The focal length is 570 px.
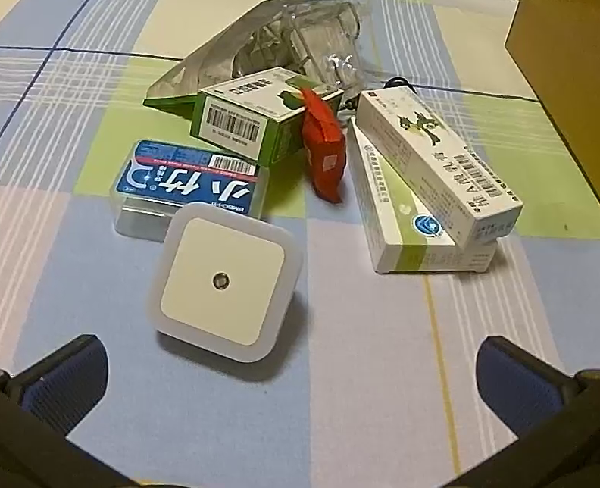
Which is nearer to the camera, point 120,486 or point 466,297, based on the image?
point 120,486

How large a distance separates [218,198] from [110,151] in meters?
0.112

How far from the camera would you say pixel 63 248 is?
11.98 inches

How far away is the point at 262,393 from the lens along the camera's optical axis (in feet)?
0.868

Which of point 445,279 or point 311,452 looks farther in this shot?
point 445,279

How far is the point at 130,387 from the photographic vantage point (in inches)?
10.08

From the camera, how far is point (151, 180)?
0.999 feet

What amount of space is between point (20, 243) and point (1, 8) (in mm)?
323

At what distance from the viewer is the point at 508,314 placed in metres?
0.316

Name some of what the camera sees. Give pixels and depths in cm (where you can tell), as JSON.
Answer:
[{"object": "red packet", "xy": [325, 150], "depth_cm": 32.8}, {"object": "clear plastic bag", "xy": [276, 39]}, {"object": "white square night light", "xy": [224, 294], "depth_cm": 25.6}, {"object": "blue-labelled clear case", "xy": [189, 188]}]

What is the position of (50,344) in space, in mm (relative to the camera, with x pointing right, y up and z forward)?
(-125, -52, 262)

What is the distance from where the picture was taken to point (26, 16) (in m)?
0.469

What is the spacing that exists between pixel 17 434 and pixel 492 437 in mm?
243

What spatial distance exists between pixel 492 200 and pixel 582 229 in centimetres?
12.3

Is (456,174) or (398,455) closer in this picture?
(398,455)

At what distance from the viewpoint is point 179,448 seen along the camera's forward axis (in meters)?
0.240

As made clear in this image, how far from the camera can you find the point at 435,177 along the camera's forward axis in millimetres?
314

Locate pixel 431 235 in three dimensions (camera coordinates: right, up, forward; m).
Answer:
(0.075, 0.005, 0.315)
